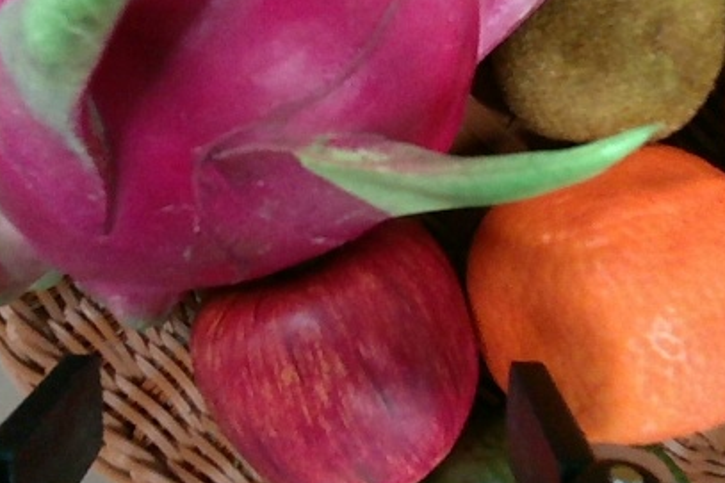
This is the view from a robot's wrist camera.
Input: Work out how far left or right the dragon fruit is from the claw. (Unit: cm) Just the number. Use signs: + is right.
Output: -0.9
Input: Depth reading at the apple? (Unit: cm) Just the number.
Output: 14.8
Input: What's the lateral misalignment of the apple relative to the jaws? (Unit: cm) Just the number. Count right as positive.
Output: +0.9
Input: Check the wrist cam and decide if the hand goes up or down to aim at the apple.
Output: up
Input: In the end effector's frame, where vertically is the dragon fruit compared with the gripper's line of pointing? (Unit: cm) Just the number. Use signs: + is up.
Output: +8.1
